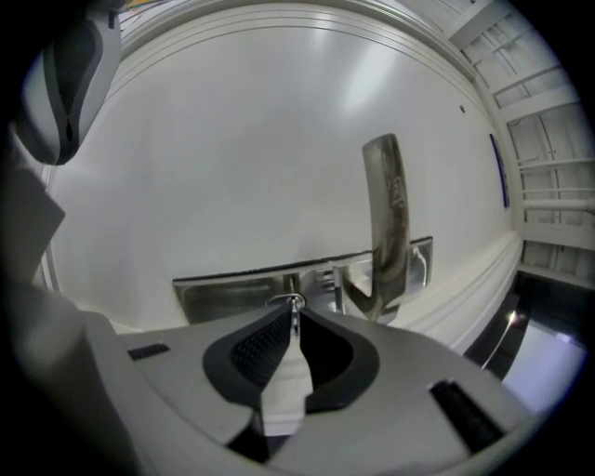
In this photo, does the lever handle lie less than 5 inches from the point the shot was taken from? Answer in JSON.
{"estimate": true}
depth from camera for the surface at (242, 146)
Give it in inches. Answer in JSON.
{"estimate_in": 4.6}
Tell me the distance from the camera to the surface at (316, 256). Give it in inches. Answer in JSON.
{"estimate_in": 5.1}
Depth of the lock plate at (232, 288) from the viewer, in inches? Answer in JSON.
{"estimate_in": 4.6}
